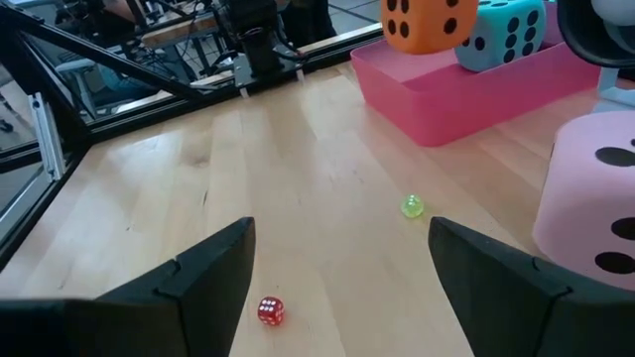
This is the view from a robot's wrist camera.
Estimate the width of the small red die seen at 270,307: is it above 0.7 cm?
yep
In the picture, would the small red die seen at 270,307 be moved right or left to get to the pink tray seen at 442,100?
right
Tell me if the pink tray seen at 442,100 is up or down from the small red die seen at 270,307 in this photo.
up
